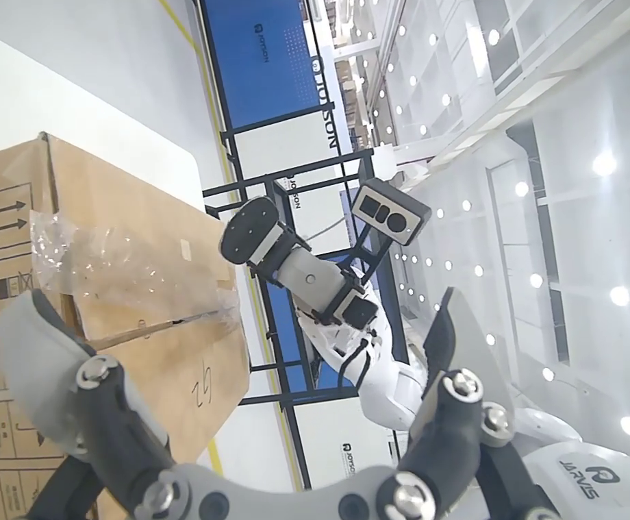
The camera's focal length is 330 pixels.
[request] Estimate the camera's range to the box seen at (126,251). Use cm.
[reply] 19.8 cm
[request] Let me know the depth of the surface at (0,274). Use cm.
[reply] 14.0 cm
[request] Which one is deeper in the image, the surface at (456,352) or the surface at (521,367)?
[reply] The surface at (521,367)
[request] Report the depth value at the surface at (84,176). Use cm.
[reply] 17.5 cm
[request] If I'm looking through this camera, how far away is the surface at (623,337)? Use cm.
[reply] 438.6 cm
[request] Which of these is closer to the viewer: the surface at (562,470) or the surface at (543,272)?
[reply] The surface at (562,470)
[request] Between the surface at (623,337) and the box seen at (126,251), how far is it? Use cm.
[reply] 602.5 cm
